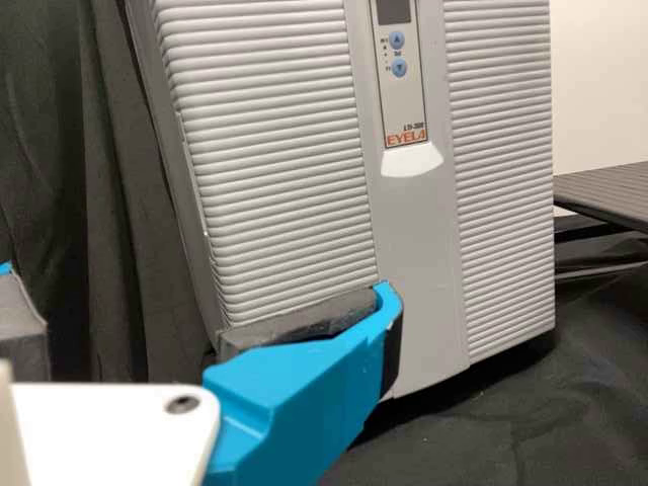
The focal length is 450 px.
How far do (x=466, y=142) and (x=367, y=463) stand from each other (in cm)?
25.9

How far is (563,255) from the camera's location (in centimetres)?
63.2

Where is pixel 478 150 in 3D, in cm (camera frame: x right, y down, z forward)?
(12.3, -7.1, 35.9)

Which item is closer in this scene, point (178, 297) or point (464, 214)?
point (464, 214)

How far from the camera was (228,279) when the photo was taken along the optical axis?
0.310 metres

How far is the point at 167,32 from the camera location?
27.1 cm

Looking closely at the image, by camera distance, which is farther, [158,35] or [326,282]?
[326,282]

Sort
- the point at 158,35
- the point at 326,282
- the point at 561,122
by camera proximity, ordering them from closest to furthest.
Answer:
the point at 158,35
the point at 326,282
the point at 561,122

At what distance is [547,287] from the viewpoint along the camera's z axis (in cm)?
41.5

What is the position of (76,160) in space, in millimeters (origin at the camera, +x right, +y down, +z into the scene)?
(-331, -108, 619)

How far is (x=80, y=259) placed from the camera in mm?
647

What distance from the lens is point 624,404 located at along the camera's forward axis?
361mm

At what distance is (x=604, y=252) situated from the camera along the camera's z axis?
2.050ft

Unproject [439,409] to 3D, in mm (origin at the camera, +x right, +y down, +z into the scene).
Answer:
(102, 146, 394)

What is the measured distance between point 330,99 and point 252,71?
0.179 ft

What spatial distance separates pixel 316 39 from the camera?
297 mm

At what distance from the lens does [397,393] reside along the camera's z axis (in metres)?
0.370

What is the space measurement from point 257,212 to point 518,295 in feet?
0.807

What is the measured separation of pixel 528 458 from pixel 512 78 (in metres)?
0.285

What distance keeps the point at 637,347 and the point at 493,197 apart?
210mm

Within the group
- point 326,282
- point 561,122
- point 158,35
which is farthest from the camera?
point 561,122

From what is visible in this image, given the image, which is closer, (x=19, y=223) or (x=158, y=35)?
(x=158, y=35)

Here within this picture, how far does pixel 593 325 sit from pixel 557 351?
6.5 cm
